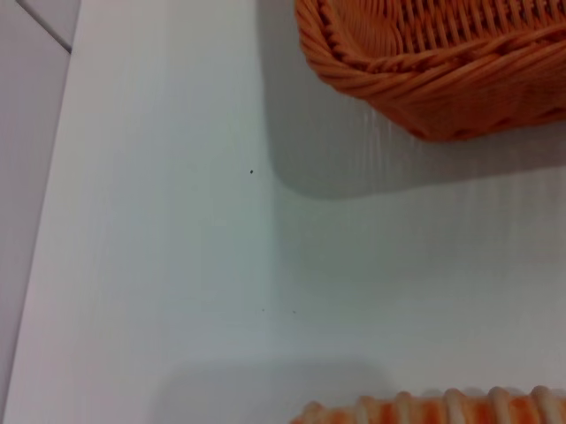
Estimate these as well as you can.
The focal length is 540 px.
Between the spot at (447, 36) and the spot at (373, 66), the one that comes first in depth is the spot at (373, 66).
In the depth comparison of the spot at (353, 251) and the spot at (197, 125), the closer one is the spot at (353, 251).
The 3D distance between the spot at (353, 251) and the spot at (411, 156) comes to 5 centimeters.
The picture puts the spot at (125, 247) at a depth of 29 centimeters.
The spot at (179, 328) lies at roughly 27 centimeters from the camera.
